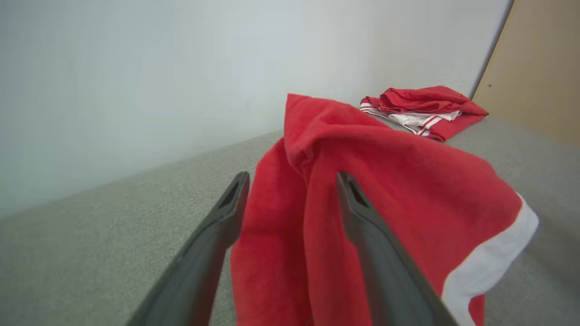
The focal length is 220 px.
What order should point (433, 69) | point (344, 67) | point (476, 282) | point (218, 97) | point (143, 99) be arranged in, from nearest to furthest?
point (476, 282) < point (143, 99) < point (218, 97) < point (344, 67) < point (433, 69)

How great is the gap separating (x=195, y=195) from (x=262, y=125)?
1.031 ft

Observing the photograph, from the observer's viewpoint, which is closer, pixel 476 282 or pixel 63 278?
pixel 476 282

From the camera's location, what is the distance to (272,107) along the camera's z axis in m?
0.54

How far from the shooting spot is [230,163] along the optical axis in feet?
1.04

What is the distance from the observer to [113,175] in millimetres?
405

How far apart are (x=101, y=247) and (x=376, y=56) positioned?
72.8 cm

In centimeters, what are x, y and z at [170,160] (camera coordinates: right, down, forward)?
(-23.9, 0.8, 45.4)

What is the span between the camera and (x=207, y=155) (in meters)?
0.34

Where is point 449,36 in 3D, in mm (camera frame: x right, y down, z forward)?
(605, -447, 791)

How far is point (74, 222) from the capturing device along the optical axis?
223 millimetres

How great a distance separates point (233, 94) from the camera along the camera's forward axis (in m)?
0.47

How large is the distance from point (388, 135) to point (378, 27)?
63.3 cm

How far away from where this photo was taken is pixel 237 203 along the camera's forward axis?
0.09 meters

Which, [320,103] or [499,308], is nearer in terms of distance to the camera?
[320,103]

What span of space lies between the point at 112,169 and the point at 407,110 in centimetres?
55.0

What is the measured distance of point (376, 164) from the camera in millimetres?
114

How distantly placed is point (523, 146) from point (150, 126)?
0.68m

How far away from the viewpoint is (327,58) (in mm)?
558

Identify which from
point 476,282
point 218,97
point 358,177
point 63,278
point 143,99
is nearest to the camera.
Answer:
point 358,177

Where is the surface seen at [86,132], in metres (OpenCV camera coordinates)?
(-0.330, -0.041, 0.356)

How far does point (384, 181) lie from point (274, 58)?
1.438 feet

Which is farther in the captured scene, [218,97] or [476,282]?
[218,97]
